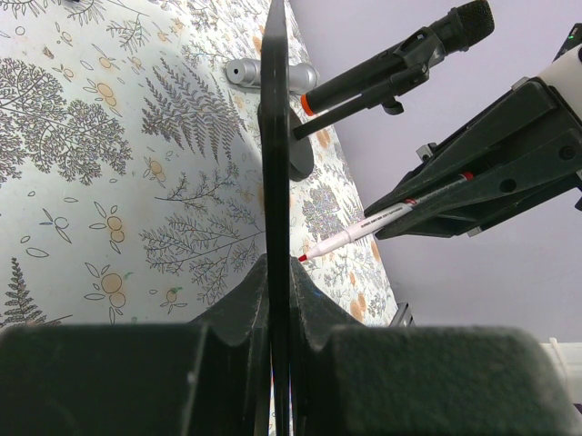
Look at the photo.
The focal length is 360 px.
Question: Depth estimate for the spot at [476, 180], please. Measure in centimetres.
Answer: 21.3

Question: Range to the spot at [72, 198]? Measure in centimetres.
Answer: 19.4

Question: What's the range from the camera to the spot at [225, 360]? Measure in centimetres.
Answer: 4.8

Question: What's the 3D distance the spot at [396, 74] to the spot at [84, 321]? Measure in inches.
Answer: 15.1

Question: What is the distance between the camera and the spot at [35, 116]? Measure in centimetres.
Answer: 19.1

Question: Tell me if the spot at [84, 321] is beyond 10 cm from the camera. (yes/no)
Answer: Yes

